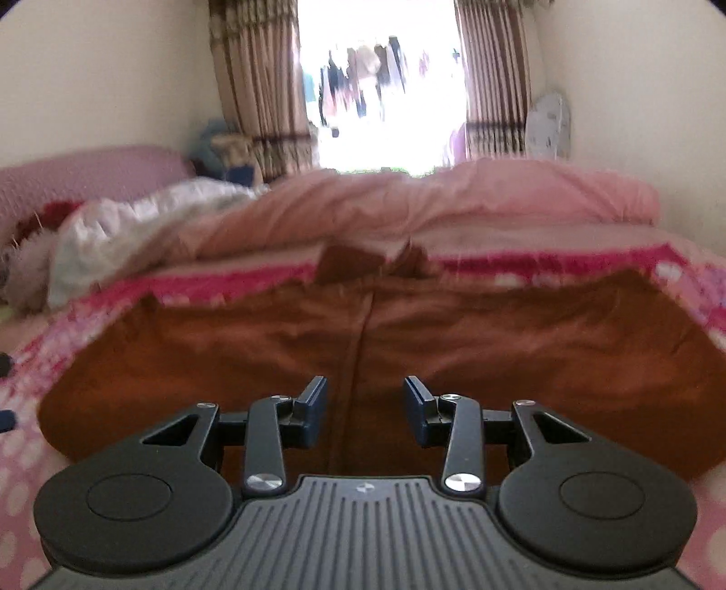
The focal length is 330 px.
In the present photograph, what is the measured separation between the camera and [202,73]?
212.2cm

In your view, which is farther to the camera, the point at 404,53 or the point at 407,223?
the point at 404,53

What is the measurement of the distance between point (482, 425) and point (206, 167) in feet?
8.54

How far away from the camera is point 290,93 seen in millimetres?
2045

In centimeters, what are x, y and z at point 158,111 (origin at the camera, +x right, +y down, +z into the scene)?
(-146.7, -137.3, 179.8)

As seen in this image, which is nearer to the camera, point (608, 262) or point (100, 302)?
point (608, 262)

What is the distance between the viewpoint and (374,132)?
2788mm

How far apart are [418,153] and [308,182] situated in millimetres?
2285

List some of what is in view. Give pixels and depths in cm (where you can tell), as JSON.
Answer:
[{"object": "large brown garment", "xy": [317, 336]}, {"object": "pink duvet", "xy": [453, 199], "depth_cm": 76.2}, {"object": "bright window", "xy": [381, 81]}, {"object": "pink dotted blanket", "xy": [27, 490]}, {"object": "white cloth", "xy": [136, 227], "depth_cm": 75.5}]

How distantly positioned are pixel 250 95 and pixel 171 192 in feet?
4.13

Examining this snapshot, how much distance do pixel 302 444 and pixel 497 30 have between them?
2.86 metres

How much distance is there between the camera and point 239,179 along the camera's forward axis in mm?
2084

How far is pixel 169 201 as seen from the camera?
51.14 inches

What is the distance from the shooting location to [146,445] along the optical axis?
0.06 meters

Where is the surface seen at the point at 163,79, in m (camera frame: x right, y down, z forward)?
(-1.467, -1.645, 1.747)

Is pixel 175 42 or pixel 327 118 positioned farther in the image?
pixel 327 118

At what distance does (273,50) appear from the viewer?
194.3cm

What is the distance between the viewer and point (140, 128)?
1.68 m
